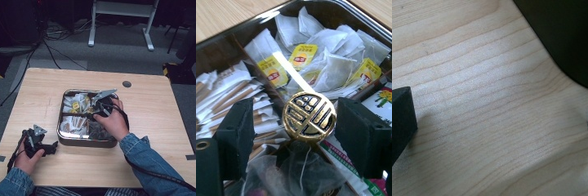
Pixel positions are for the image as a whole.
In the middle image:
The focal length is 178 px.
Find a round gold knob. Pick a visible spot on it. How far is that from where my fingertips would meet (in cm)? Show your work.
Where the fingertips would meet: at (293, 111), depth: about 11.2 cm
Round gold knob: at (309, 117), depth: about 9.2 cm
Forward = object depth - fingertip depth = 9.2 - 11.2 = -2.0 cm
Right of the fingertips: about 0.6 cm
Down from the fingertips: about 0.1 cm
Straight-line distance = sqrt(forward^2 + right^2 + down^2) = sqrt((-2.0)^2 + 0.6^2 + 0.1^2) = 2.1 cm
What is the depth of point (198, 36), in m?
0.265
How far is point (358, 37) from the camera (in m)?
0.178
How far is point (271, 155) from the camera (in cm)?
12.8
